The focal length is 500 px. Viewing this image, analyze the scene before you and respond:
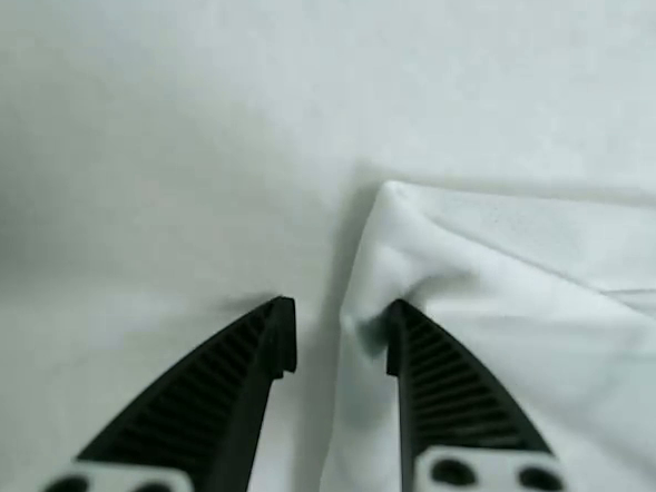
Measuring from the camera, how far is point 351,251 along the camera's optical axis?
13.7 centimetres

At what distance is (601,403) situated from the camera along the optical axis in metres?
0.15

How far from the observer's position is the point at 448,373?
0.332 ft

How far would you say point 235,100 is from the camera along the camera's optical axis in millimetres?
119

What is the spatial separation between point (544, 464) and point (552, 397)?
0.273 feet

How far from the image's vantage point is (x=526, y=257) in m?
0.13

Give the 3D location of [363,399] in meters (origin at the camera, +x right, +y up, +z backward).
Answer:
(0.011, -0.047, -0.156)

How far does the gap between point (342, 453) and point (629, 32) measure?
14.1cm

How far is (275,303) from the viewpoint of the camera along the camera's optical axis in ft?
0.43

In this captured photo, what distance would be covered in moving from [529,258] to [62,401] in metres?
0.14

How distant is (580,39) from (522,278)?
2.33 inches

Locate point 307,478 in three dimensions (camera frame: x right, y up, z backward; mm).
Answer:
(-7, -80, -175)

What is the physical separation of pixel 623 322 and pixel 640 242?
0.92 inches

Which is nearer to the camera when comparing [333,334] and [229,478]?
[229,478]

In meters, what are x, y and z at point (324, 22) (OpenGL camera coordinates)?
(-0.001, 0.050, -0.113)

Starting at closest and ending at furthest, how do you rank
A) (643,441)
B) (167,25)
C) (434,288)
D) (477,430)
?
(477,430) < (167,25) < (434,288) < (643,441)

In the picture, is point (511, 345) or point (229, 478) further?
point (511, 345)

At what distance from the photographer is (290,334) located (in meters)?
0.13

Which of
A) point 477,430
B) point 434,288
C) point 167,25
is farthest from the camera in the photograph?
point 434,288

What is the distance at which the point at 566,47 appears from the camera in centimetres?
11.4

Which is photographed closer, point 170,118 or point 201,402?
point 201,402

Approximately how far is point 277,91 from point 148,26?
0.104ft

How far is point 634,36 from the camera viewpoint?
0.370 feet
